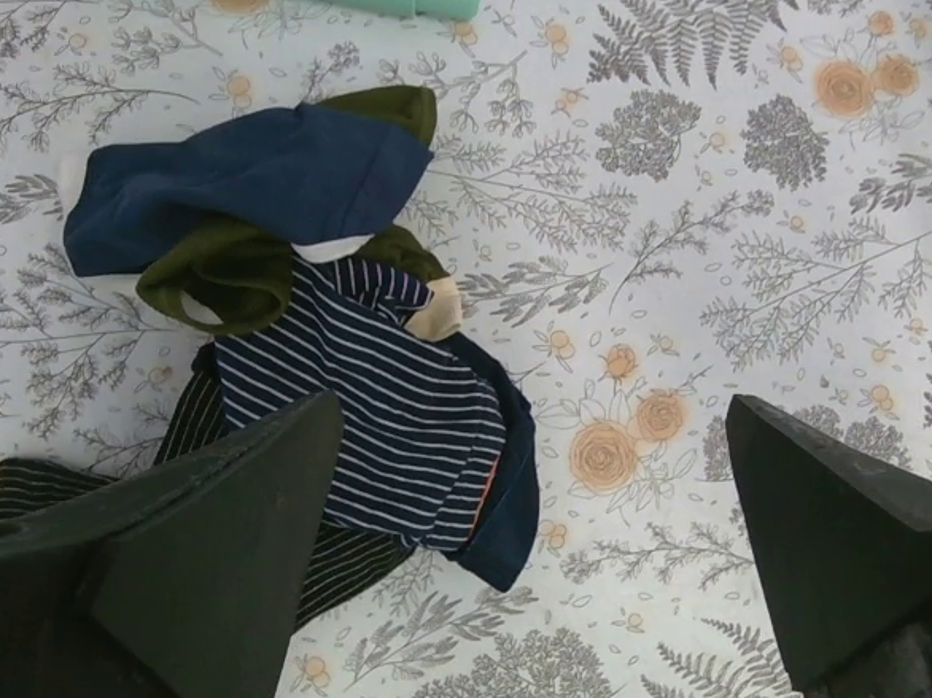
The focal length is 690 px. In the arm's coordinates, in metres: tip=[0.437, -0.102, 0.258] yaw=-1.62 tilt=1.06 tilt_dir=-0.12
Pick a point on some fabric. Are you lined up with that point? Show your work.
Fabric: at (425, 431)
Where the gripper would land if it went straight down: (486, 433)
Error right in the picture ~ -0.028 m
Error up in the picture ~ 0.001 m
Picture right, in the arm's axes = (cos(yaw), sin(yaw)) = (cos(-1.62), sin(-1.62)) = (-0.049, -0.999)
Picture up, in the arm's axes = (-sin(yaw), cos(yaw)) = (0.999, -0.049)
Move = error right * picture right + error up * picture up = -0.028 * (-0.049, -0.999) + 0.001 * (0.999, -0.049) = (0.002, 0.028) m
Target = tip + move = (0.437, -0.102) + (0.002, 0.028) = (0.439, -0.074) m
Distance to move = sqrt(0.002**2 + 0.028**2) = 0.028 m
Lined up (within 0.02 m)? 0.028 >= 0.02, so no
